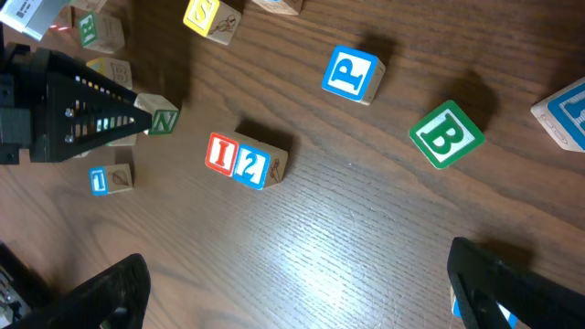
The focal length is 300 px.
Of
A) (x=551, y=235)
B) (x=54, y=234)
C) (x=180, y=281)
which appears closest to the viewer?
(x=551, y=235)

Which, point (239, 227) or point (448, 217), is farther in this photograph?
point (239, 227)

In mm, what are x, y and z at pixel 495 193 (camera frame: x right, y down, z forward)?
(130, 19, 185)

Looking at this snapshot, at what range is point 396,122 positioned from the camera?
208mm

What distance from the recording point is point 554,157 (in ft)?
0.558

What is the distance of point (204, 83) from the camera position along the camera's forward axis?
11.09 inches

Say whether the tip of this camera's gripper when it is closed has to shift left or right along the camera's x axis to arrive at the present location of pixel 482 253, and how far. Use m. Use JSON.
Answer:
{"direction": "right", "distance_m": 0.053}

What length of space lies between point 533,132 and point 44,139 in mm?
326

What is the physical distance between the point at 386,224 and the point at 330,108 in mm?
96

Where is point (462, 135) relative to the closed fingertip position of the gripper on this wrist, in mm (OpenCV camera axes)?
(96, -50, 70)

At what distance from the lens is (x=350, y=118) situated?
222 millimetres

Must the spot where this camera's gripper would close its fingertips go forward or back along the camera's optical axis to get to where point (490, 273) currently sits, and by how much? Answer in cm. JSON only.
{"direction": "back", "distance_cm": 2.0}

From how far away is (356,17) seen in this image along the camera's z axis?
0.697 feet

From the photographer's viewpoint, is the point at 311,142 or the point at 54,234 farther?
the point at 54,234

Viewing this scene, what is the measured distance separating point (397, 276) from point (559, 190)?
4.47 inches

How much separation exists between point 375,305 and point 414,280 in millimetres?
38

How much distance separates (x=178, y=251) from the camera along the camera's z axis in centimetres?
32.2

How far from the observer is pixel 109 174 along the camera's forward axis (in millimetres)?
322

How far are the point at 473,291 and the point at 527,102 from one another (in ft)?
0.478

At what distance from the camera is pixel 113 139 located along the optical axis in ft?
0.834

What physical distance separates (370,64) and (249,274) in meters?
0.212

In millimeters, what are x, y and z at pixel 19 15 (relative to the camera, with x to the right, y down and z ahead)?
(-173, -95, 189)

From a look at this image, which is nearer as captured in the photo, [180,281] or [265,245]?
[265,245]

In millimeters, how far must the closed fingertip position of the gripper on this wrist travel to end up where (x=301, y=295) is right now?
181

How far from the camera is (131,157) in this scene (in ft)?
1.121

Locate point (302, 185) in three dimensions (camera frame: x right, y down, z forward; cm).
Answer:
(1.0, 1.8, 24.6)

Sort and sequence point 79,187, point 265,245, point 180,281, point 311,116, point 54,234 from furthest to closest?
point 54,234
point 79,187
point 180,281
point 265,245
point 311,116
